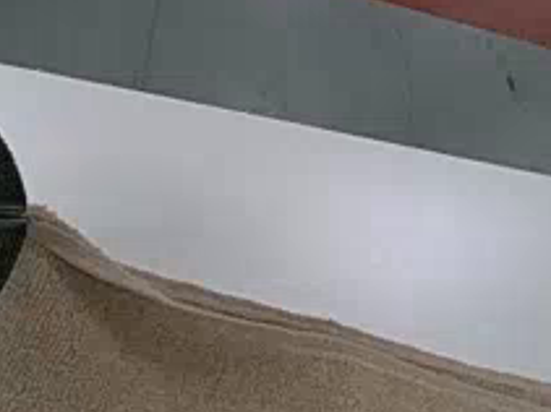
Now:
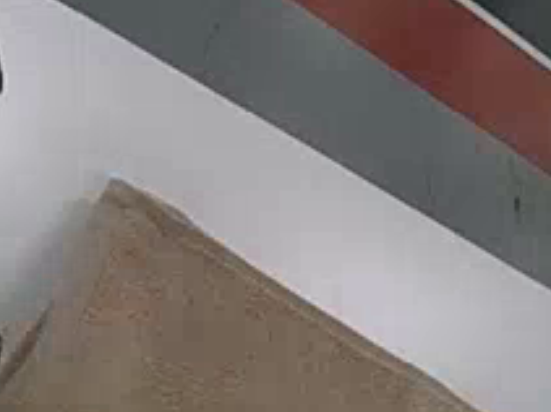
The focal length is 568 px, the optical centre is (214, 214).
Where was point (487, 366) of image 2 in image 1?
[451, 271]
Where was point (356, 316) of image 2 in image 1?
[287, 265]
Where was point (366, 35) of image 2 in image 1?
out of view
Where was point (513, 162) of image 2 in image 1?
[493, 44]
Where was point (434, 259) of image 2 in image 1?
[367, 176]
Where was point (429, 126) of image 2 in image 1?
[397, 36]
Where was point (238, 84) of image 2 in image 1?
[190, 57]
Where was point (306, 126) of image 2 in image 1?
[271, 76]
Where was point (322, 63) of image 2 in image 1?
[269, 9]
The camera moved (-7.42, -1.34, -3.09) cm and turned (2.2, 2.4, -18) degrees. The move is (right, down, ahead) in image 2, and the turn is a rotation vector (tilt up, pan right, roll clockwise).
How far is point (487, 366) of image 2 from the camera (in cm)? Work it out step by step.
Same point in image 1: (451, 271)
Lens distortion: small
With the camera's turn undone = (451, 271) rotated by (-2.2, -2.4, 18) degrees = (393, 358)
Disparity in x = 393 - 487 = -94 px
Pixels from centre = 393 - 214 = 179 px
Depth = (focal length · move right - pixels from centre · move ahead) / disparity = (568 · (-7.42) - 179 · (-3.09)) / (-94) = (-4214.56 - (-553.11)) / (-94) = -3661.45 / (-94) = 39.0 cm
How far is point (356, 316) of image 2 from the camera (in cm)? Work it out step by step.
Same point in image 1: (287, 265)
Lens distortion: small
With the camera's turn undone = (287, 265) rotated by (-2.2, -2.4, 18) degrees = (241, 303)
Disparity in x = 241 - 356 = -115 px
Pixels from centre = 241 - 214 = 27 px
Depth = (focal length · move right - pixels from centre · move ahead) / disparity = (568 · (-7.42) - 27 · (-3.09)) / (-115) = (-4214.56 - (-83.43)) / (-115) = -4131.13 / (-115) = 35.9 cm
